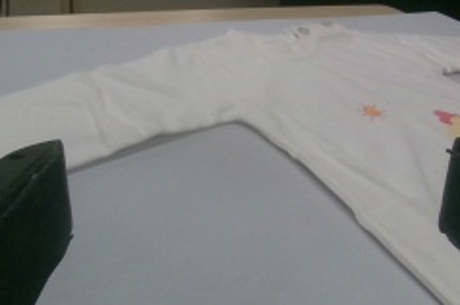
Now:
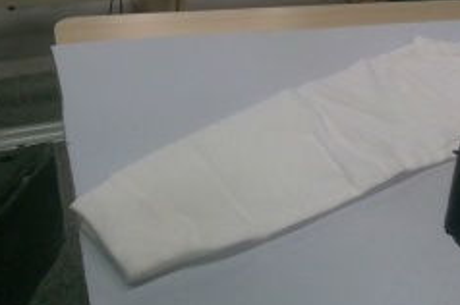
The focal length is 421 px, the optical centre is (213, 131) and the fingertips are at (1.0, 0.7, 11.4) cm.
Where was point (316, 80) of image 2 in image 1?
[112, 64]
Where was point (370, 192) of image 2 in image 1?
[124, 151]
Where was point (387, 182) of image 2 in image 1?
[144, 143]
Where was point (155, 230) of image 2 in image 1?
out of view
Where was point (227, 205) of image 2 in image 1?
out of view
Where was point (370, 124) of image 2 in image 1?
[150, 98]
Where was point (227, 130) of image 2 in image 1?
out of view
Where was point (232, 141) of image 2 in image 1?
out of view
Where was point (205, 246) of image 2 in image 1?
out of view
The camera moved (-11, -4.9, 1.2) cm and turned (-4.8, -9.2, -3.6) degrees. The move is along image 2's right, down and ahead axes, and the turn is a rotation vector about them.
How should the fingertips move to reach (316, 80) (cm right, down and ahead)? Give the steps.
Match in image 1: (112, 64)
Lens distortion: small
Without the rotation = (112, 64) rotated by (4.8, 9.2, 3.6) degrees = (186, 25)
Shift in x = 186 - 316 = -130 px
Pixels from centre = 186 - 213 = -27 px
Depth = (focal length * move right - pixels from centre * move ahead) / shift = (421 * (-11) - (-27) * 1.2) / (-130) = (-4631 - (-32.4)) / (-130) = -4598.6 / (-130) = 35.4 cm
Right of the camera = (x - centre x) * depth / focal length = (316 - 213) * 35.4 / 421 = 8.7 cm
Down from the camera = (y - centre y) * depth / focal length = (80 - 131) * 35.4 / 421 = -4.3 cm
From the fingertips = (right, down, depth) - fingertips = (8.7, -4.3, 35.4) - (1.0, 0.7, 11.4) = (7.7, -5.0, 24.0) cm
Would the fingertips close on that exact spot? no
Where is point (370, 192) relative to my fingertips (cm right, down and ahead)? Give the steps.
Match in image 1: (124, 151)
Lens distortion: small
Without the rotation = (124, 151) rotated by (4.8, 9.2, 3.6) degrees = (193, 112)
Shift in x = 193 - 370 = -177 px
Pixels from centre = 193 - 213 = -20 px
Depth = (focal length * move right - pixels from centre * move ahead) / shift = (421 * (-11) - (-20) * 1.2) / (-177) = (-4631 - (-24)) / (-177) = -4607 / (-177) = 26.0 cm
Right of the camera = (x - centre x) * depth / focal length = (370 - 213) * 26.0 / 421 = 9.7 cm
Down from the camera = (y - centre y) * depth / focal length = (192 - 131) * 26.0 / 421 = 3.8 cm
From the fingertips = (right, down, depth) - fingertips = (9.7, 3.8, 26.0) - (1.0, 0.7, 11.4) = (8.7, 3.1, 14.6) cm
Would the fingertips close on that exact spot? no
